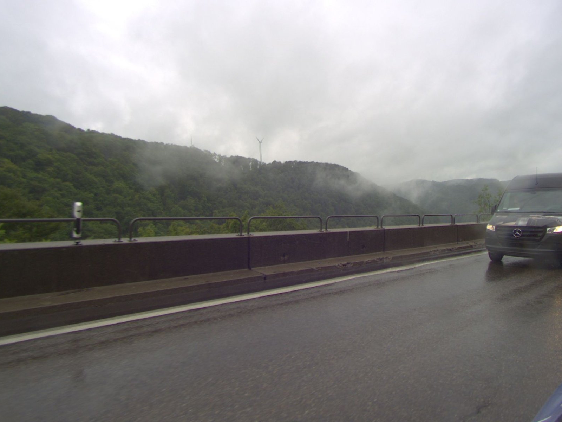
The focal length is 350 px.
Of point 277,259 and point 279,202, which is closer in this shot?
point 277,259

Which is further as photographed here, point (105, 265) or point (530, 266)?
point (530, 266)

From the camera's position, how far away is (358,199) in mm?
9731

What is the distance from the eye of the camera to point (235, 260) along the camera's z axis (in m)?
7.53

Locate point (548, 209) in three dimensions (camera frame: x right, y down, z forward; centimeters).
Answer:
(715, -3, 902)

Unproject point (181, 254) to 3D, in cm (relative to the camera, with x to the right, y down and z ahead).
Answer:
(-191, 79, 680)

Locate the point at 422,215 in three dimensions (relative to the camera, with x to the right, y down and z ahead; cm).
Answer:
(507, 14, 1234)

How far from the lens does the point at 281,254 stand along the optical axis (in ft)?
27.2

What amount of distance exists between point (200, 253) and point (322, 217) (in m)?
3.64

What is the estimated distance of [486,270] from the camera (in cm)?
803

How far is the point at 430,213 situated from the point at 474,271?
4904 mm

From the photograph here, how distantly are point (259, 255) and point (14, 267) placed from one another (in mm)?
4303

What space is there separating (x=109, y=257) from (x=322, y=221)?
520 centimetres

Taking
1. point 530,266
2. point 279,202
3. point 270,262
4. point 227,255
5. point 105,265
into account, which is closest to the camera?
point 105,265

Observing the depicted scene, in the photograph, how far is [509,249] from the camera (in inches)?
357

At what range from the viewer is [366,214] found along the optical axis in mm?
10498

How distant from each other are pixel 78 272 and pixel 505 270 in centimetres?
923

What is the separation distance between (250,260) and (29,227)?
12.6 m

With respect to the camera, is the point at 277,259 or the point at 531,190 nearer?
the point at 277,259

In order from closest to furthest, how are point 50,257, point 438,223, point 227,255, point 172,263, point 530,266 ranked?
point 50,257 < point 172,263 < point 227,255 < point 530,266 < point 438,223

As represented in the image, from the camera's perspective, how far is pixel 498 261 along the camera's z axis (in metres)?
9.23

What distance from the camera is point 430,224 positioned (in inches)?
492

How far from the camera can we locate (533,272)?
7.89 meters
